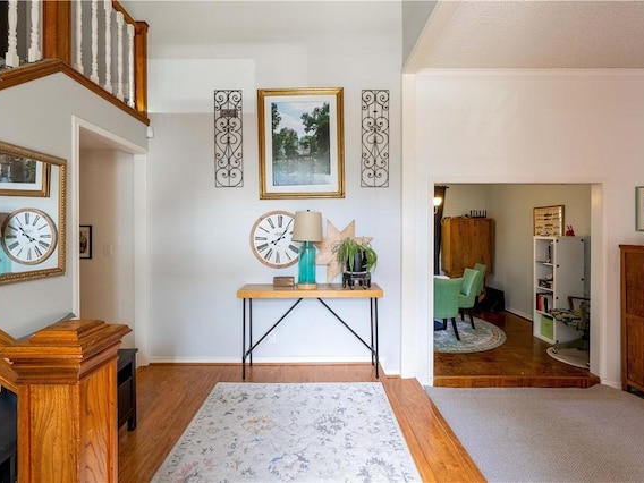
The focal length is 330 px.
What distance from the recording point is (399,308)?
11.4 ft

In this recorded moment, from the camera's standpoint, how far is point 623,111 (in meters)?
3.53

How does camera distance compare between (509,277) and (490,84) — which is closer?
(490,84)

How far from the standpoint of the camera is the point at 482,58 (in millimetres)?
3237

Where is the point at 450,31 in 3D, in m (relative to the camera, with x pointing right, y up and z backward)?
(1.07, 1.76, -2.81)

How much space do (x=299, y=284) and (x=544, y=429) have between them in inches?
96.6

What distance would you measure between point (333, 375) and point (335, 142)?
2321 millimetres

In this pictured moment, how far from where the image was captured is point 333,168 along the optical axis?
137 inches

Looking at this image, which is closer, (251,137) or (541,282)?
(251,137)

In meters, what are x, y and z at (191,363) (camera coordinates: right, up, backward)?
(-1.37, -1.28, -3.48)

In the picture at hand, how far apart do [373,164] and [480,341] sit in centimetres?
312

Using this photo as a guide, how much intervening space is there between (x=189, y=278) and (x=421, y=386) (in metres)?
2.58

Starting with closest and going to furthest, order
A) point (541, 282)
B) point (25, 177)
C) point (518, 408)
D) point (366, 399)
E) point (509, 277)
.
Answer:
point (25, 177) < point (366, 399) < point (518, 408) < point (541, 282) < point (509, 277)

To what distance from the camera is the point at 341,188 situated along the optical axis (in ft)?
11.4

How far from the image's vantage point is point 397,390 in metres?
3.07

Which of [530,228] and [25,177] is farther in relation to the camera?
[530,228]

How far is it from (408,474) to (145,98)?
3.94 meters

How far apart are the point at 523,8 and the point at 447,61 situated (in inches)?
31.4

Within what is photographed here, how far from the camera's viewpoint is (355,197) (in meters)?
3.49

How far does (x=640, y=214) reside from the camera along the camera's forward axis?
11.6 ft

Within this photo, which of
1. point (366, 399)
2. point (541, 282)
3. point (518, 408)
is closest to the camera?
point (366, 399)

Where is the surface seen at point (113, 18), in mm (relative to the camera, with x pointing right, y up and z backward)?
(-1955, 2092, -3101)

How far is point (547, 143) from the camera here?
3.50 m
